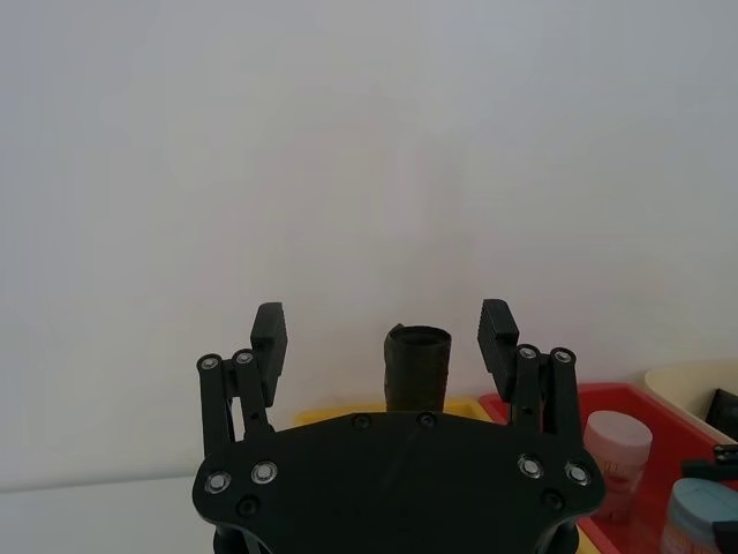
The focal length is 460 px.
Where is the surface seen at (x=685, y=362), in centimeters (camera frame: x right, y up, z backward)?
(38.2, -10.1, -54.0)

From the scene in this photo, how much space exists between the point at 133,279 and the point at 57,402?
0.143 meters

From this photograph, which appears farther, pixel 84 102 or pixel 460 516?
pixel 84 102

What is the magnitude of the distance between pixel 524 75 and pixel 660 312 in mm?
309

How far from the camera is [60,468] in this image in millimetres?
445

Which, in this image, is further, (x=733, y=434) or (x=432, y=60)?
(x=733, y=434)

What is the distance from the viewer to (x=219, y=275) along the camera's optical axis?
0.417 metres

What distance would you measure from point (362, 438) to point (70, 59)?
0.399 meters

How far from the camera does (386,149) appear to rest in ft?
1.348

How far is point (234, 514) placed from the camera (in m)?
0.100

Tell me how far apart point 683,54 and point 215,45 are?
44.3 cm

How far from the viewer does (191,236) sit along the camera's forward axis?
1.329 ft

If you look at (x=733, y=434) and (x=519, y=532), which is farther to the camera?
(x=733, y=434)

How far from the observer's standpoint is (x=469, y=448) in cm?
11.2

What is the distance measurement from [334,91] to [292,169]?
0.076 meters

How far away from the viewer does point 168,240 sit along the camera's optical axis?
0.403 meters

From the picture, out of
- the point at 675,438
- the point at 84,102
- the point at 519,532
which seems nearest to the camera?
the point at 519,532

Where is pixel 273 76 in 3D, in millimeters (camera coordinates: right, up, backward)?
(-80, 171, -383)

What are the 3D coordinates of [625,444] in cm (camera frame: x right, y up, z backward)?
(21.3, -13.8, -37.2)

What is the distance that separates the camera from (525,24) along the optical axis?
1.333 feet

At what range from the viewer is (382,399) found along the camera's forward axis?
47.9cm

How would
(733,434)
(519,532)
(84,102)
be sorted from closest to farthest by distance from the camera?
1. (519,532)
2. (84,102)
3. (733,434)

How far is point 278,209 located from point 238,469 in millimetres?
322
